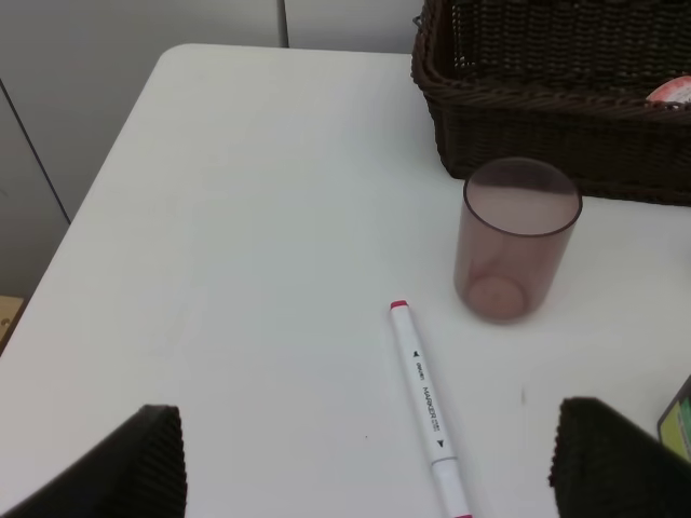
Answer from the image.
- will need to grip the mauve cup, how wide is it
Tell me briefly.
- Best guess: 6.0 cm.
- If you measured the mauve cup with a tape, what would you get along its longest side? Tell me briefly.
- Roughly 10.1 cm.
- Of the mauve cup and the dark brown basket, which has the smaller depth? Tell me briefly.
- The closer one is the mauve cup.
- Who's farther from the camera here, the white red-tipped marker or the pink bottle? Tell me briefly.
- The pink bottle, it's more distant.
